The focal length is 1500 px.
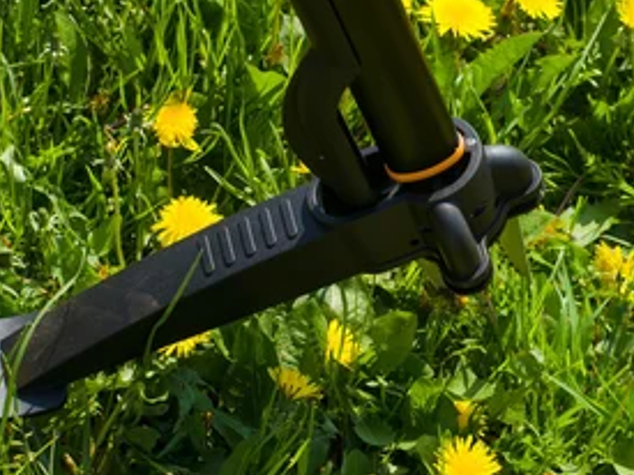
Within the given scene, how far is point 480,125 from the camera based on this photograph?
226 cm

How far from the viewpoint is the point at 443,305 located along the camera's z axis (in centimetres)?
201

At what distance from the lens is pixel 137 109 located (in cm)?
216

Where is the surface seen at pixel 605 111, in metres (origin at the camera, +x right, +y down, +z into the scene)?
(0.45, -0.20, 2.32)

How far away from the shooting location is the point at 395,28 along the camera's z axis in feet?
4.99

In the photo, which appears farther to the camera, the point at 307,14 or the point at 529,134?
the point at 529,134

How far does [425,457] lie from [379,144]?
43 cm

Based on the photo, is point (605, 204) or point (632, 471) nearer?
point (632, 471)

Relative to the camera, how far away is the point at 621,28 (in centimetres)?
235

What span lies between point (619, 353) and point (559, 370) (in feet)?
0.39

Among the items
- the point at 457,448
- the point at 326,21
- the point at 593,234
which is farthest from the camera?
the point at 593,234

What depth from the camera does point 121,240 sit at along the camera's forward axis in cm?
205

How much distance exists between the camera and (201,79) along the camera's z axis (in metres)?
2.23

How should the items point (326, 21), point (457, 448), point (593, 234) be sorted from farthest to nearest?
point (593, 234)
point (457, 448)
point (326, 21)

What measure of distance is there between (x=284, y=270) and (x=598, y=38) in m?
0.90

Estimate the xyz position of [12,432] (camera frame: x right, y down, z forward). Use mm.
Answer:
(-349, 224, 1763)

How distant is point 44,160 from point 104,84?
7.1 inches

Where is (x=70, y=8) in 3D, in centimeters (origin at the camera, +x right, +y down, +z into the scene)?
(-37, -35, 229)

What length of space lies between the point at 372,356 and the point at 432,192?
37 centimetres

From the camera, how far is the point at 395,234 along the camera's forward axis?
1667 mm

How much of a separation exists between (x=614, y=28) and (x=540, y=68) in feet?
0.49

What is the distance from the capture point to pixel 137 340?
5.74 ft
